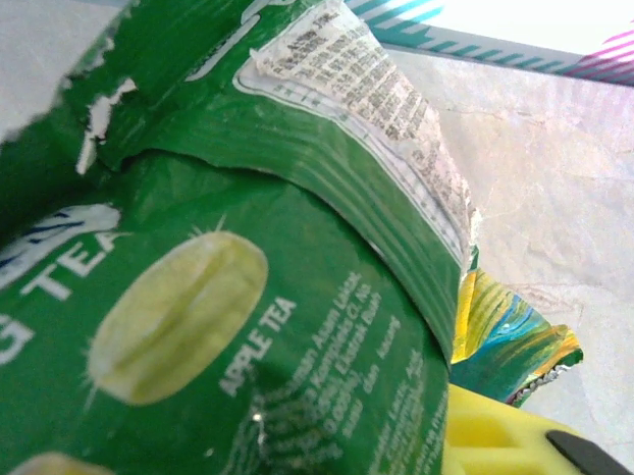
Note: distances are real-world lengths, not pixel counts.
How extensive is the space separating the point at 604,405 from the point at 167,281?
0.174m

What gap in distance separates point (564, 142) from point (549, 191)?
0.089 feet

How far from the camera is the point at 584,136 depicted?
18.1 centimetres

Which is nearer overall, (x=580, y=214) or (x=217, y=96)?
(x=217, y=96)

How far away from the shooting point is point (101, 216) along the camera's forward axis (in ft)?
0.174

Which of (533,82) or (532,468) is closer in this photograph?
(532,468)

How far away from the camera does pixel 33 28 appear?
12.1cm

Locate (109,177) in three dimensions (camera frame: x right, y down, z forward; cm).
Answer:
(-3.2, -0.9, 6.2)

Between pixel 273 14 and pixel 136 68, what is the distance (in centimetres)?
2.9

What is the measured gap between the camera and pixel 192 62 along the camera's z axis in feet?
0.234

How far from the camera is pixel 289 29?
0.248 feet

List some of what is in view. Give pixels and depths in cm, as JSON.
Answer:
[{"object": "teal-and-yellow packet", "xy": [512, 341], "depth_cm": 11.2}]

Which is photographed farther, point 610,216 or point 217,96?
point 610,216

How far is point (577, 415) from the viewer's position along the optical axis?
14.6 cm

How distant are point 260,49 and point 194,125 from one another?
0.021 metres

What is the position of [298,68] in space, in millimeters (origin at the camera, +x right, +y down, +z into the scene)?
(-3, -30, 71)

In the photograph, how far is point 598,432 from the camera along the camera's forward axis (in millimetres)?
147

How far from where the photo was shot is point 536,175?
167 mm
